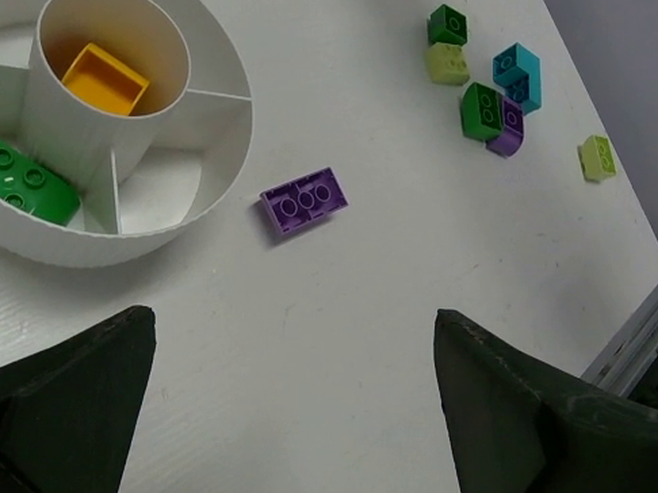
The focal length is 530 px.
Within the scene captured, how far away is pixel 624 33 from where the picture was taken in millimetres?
693

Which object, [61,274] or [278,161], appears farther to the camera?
[278,161]

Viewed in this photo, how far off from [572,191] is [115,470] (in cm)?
60.6

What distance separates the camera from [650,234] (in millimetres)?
701

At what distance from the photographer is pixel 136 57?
10.05 inches

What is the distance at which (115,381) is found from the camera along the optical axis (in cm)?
11.9

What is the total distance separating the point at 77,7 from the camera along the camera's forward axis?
22.3 centimetres

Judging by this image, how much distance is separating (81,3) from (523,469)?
23.9 cm

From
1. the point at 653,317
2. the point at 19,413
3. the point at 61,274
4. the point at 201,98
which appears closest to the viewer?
the point at 19,413

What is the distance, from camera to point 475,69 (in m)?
0.57

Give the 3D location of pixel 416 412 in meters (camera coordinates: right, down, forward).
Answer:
(0.067, 0.128, 0.410)

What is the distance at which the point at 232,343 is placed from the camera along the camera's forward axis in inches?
13.35

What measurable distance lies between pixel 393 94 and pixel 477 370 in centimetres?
41.1

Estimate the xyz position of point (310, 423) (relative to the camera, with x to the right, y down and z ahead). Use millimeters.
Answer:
(-12, 119, 356)

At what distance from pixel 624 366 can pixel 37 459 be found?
25.45 inches

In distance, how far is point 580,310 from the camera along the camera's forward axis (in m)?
0.57

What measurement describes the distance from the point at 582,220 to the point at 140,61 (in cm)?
52.8

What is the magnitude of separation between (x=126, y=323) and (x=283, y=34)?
356mm

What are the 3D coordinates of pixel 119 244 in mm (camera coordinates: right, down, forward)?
(-93, -1, 234)

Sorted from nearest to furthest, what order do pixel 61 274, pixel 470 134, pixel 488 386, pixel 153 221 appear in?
pixel 488 386, pixel 61 274, pixel 153 221, pixel 470 134

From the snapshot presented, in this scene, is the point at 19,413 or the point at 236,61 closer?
the point at 19,413

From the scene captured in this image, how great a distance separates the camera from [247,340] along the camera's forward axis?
34.6cm

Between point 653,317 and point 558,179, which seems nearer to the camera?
point 558,179
